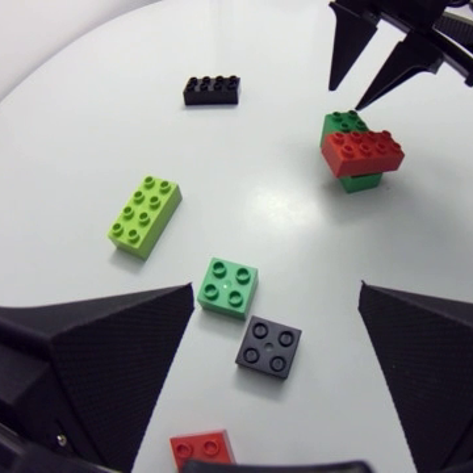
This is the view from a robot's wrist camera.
The distance between the lens and the dark square brick at (x=270, y=347) is sixteen centimetres.
The small green brick at (x=227, y=285) has a width of three centimetres.
Seen from the camera, of the small green brick at (x=227, y=285) and the small red brick at (x=200, y=451) the further one is the small green brick.
